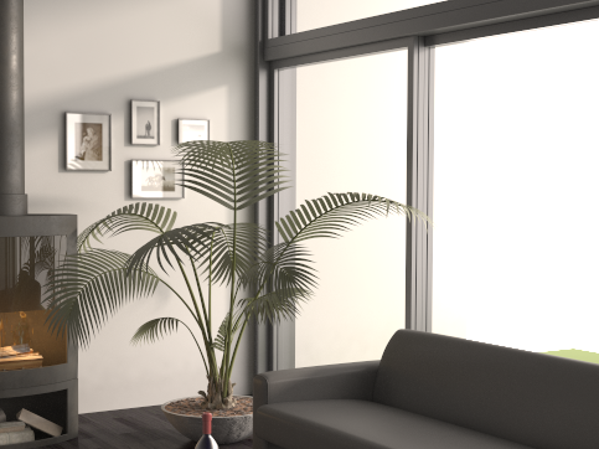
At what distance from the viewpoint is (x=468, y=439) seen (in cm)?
431

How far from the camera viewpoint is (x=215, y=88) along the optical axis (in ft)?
23.5

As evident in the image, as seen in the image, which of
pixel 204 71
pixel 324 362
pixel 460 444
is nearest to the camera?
pixel 460 444

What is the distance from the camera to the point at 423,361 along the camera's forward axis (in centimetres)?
504

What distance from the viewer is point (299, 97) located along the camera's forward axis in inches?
295

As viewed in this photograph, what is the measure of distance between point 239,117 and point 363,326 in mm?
1768

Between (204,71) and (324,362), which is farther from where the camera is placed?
(324,362)

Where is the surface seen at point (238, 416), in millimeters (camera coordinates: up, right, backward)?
(-1013, -320, -5814)

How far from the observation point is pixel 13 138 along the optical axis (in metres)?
5.85

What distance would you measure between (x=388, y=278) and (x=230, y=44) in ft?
6.72

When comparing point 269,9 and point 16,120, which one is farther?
point 269,9

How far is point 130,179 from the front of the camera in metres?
6.90

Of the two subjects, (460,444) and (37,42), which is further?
(37,42)

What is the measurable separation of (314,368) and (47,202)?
2285 mm

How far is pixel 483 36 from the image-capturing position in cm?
555

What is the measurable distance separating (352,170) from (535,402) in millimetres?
3593

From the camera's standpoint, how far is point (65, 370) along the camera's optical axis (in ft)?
19.8

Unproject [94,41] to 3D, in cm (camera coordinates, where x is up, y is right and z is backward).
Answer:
(111, -124, -675)

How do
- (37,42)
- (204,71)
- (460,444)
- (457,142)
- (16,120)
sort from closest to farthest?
(460,444), (16,120), (37,42), (204,71), (457,142)

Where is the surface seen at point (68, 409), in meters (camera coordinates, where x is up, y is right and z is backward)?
(-1.02, -1.26, -6.07)

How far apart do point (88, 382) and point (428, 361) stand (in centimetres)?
262

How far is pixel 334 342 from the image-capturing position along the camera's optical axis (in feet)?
25.3

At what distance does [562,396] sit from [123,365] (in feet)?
11.2
